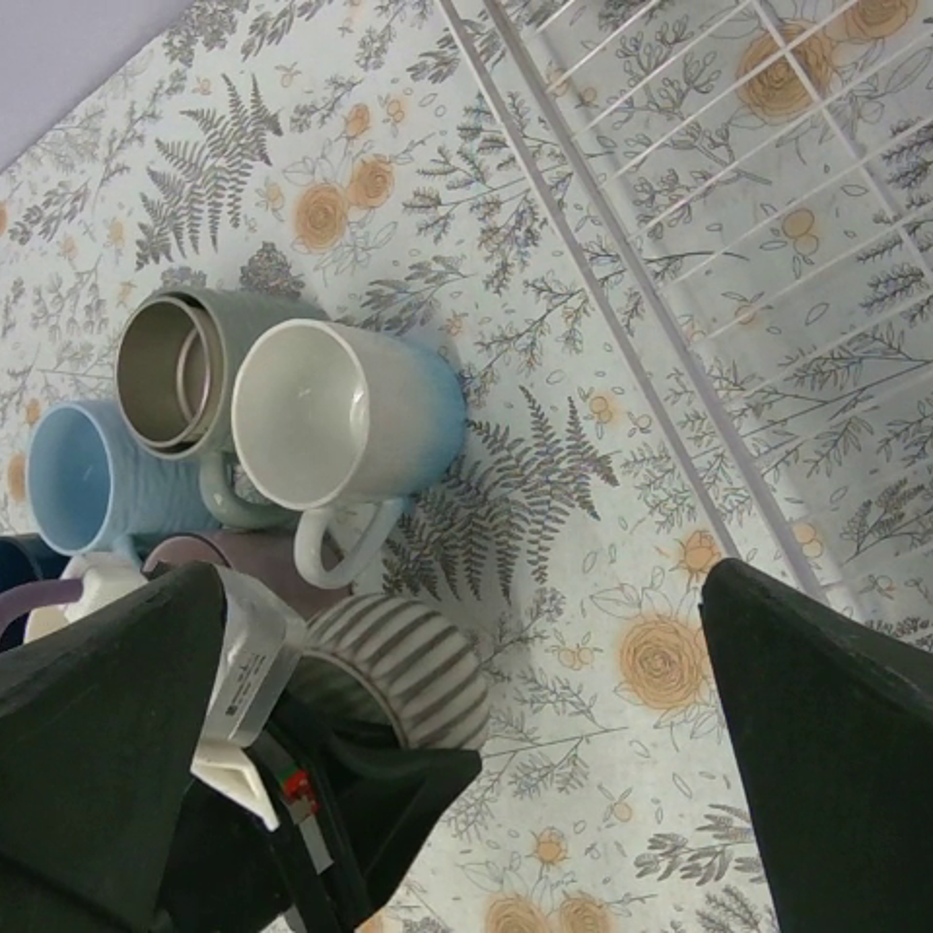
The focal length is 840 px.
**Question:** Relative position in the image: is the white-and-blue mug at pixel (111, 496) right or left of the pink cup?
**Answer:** left

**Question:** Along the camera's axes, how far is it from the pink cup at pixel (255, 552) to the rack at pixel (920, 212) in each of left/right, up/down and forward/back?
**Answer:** right 0.287 m, up 0.143 m and back 0.111 m

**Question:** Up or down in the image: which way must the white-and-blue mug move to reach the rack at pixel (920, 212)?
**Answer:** up

